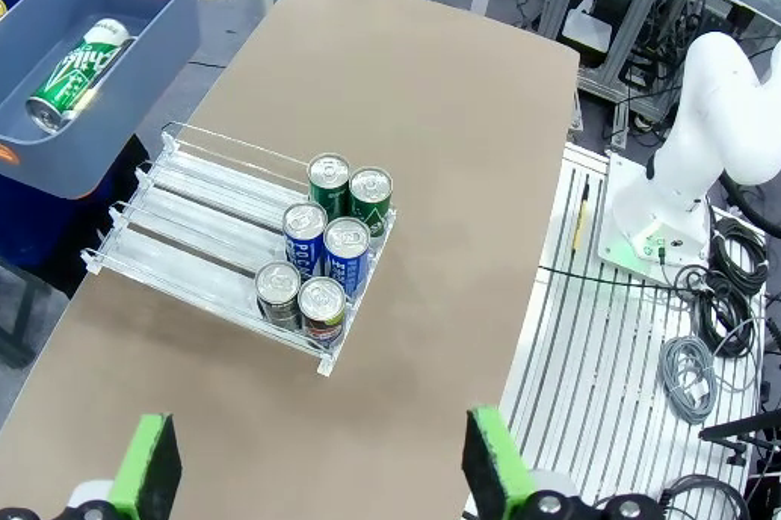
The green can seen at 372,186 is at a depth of 63 centimeters.
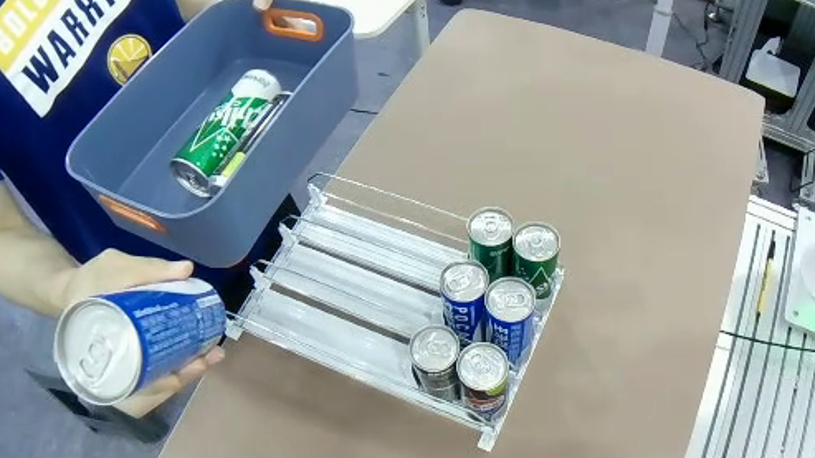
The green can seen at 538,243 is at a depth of 63 centimeters.
